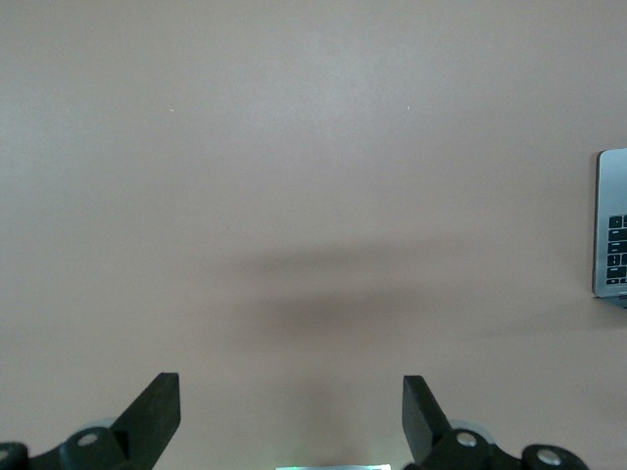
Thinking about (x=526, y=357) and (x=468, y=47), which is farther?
(x=526, y=357)

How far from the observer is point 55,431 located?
64.6 cm

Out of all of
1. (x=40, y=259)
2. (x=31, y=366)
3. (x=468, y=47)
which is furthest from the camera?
(x=31, y=366)

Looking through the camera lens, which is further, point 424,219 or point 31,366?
point 31,366

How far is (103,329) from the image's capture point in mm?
602

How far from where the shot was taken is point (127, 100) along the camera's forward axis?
52.8 cm

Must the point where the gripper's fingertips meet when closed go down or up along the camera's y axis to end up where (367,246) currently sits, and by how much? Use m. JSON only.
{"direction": "up", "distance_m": 0.052}

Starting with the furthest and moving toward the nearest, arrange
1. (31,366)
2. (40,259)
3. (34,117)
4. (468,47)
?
(31,366) → (40,259) → (34,117) → (468,47)

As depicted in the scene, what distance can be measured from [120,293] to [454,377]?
21.10 inches

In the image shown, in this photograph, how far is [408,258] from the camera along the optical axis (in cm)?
55.3

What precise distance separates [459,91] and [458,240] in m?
0.203

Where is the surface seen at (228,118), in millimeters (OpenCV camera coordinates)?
(-122, -167, 527)

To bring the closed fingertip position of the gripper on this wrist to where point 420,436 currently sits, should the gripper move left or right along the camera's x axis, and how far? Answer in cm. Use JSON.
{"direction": "right", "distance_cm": 4.4}

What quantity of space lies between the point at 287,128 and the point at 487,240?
325 mm

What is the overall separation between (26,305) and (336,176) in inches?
20.93

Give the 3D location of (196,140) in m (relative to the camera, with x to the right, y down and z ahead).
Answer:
(-0.170, -0.140, 0.535)

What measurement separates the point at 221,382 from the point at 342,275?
26.5 cm

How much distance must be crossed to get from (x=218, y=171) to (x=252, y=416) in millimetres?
397

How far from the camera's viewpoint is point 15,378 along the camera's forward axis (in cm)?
62.9

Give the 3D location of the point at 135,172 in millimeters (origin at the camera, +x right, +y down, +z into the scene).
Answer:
(-263, -97, 549)

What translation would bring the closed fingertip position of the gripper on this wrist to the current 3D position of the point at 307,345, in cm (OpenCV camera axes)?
(-0.4, 10.2, 42.5)

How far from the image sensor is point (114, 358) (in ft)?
2.007

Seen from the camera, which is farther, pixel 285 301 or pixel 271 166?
pixel 285 301

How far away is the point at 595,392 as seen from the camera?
0.580 m

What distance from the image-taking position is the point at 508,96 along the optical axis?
502mm

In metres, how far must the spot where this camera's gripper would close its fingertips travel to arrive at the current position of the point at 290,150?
0.412

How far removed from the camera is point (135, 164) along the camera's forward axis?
1.793 ft
